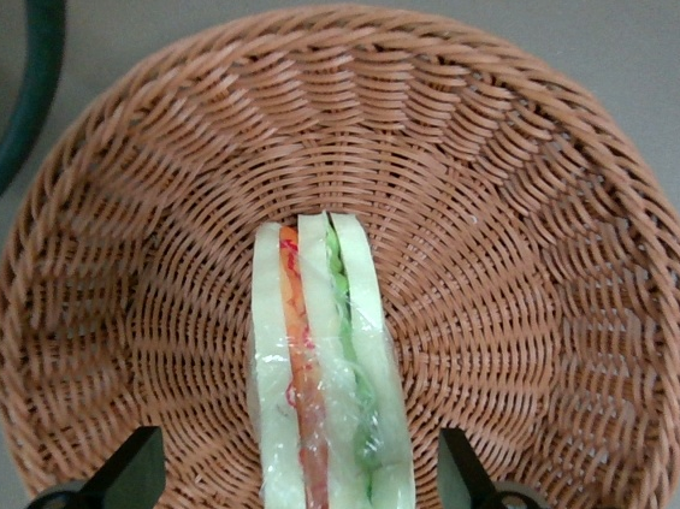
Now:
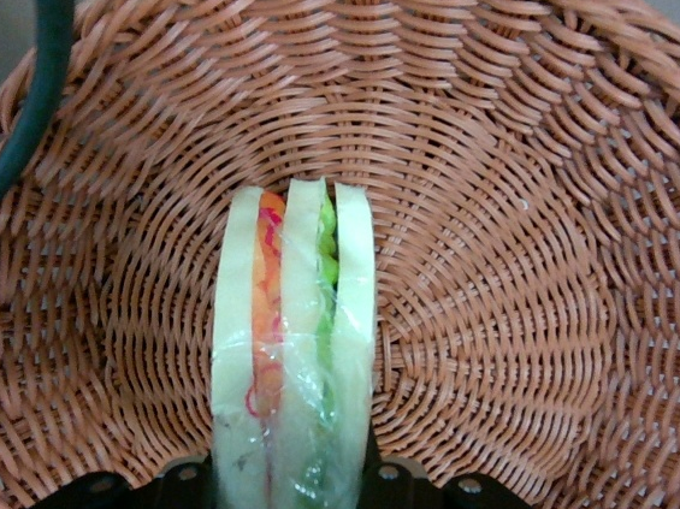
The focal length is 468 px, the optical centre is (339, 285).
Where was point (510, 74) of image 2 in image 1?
[450, 116]
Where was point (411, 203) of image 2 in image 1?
[378, 226]
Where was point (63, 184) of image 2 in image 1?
[92, 232]
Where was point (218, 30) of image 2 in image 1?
[211, 101]
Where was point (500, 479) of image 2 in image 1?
[475, 453]
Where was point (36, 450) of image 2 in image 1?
[82, 454]
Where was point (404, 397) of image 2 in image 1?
hidden
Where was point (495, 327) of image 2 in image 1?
[457, 324]
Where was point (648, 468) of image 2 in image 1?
[594, 432]
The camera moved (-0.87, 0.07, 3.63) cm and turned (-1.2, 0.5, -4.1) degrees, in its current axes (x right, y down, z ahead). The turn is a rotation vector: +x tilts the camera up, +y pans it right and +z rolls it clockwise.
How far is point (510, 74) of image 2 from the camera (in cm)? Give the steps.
In image 1: (450, 116)
Lens distortion: small
Without the rotation = (450, 116) rotated by (1.2, -0.5, 4.1) degrees = (459, 114)
Disparity in x = 459 − 510 = -51 px
Pixels from centre = 459 − 339 = 120 px
Depth = (focal length × move right − pixels from centre × move ahead) / disparity = (468 × (-0.87) − 120 × 3.63) / (-51) = (-407.16 − 435.6) / (-51) = -842.76 / (-51) = 16.5 cm
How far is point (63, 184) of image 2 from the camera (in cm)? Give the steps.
In image 1: (92, 232)
Lens distortion: small
Without the rotation = (92, 232) rotated by (1.2, -0.5, 4.1) degrees = (91, 204)
Disparity in x = 91 − 63 = 28 px
Pixels from centre = 91 − 339 = -248 px
Depth = (focal length × move right − pixels from centre × move ahead) / disparity = (468 × (-0.87) − (-248) × 3.63) / 28 = (-407.16 − (-900.24)) / 28 = 493.08 / 28 = 17.6 cm
